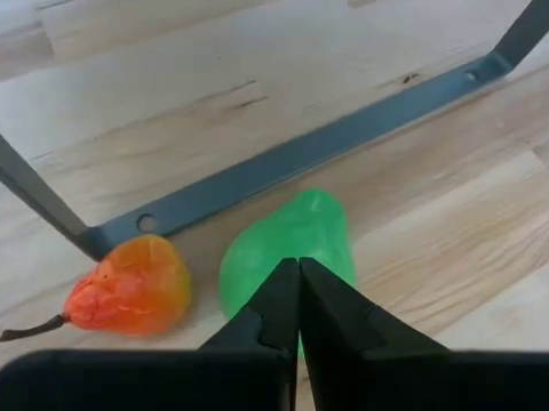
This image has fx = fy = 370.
[request] Tell me how to nudge the arm so it's aiming right at the orange-red pear @ (x=129, y=288). Tell me briefly.
[reply] 0.050m left and 0.002m down to line up with the orange-red pear @ (x=129, y=288).
